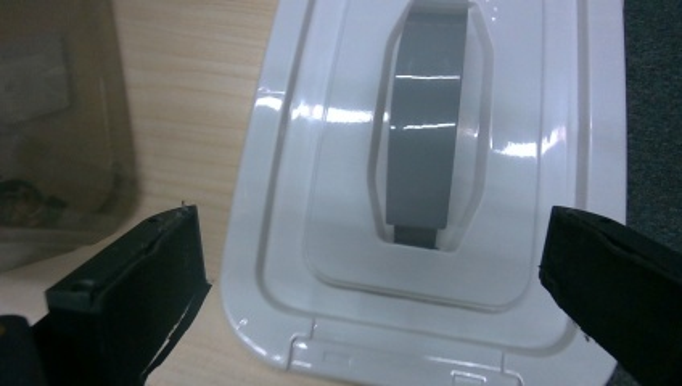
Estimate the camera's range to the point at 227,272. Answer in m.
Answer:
0.155 metres
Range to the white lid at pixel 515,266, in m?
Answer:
0.149 metres
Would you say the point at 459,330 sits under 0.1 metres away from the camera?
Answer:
no
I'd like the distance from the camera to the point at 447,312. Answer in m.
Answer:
0.146 metres
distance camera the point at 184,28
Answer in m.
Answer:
0.193 metres
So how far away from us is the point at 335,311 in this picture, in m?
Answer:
0.149 metres
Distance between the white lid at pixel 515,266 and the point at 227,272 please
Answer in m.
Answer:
0.125 metres
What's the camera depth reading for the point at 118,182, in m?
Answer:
0.176 metres
